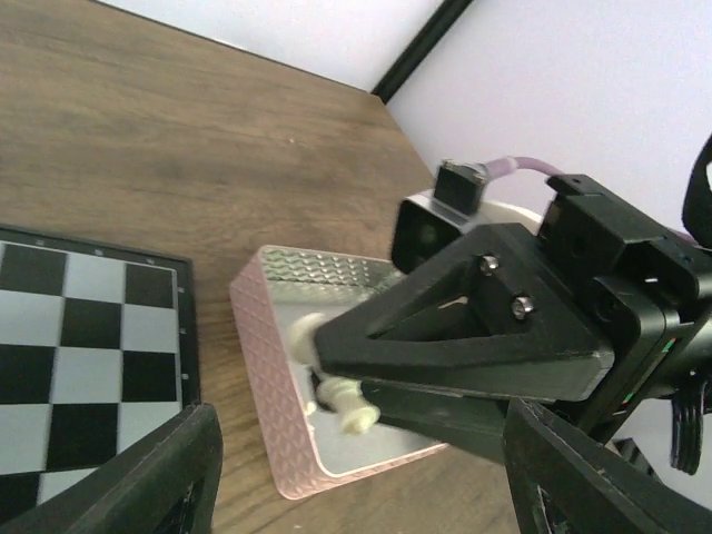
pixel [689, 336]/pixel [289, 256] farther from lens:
pixel [289, 256]
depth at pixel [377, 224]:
0.545 meters
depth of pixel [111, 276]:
0.274 meters
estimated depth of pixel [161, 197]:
0.357 meters
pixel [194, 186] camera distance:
0.387 meters
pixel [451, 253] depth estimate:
0.152 meters
